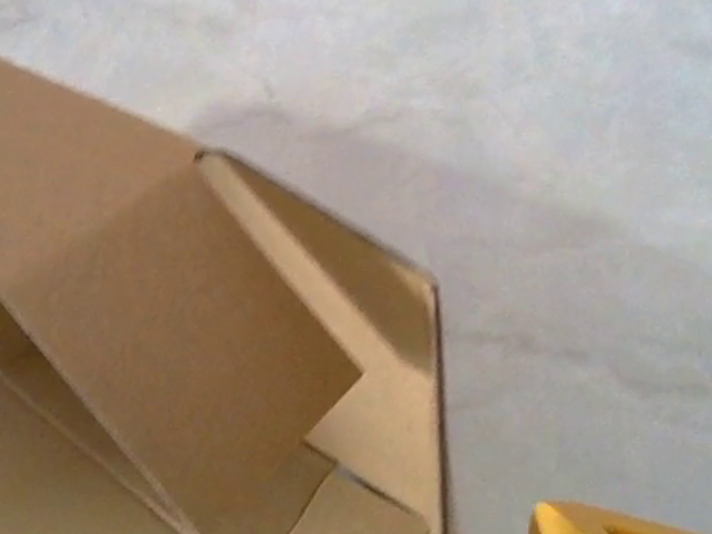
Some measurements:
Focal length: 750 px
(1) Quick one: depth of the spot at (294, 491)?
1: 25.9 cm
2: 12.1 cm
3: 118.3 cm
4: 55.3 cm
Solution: 1
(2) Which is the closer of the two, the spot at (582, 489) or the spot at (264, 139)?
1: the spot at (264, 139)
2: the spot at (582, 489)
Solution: 2
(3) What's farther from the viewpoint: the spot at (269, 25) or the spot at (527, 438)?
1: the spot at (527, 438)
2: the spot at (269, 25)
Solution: 2
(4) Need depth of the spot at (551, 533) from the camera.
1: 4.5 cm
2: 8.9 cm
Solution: 2
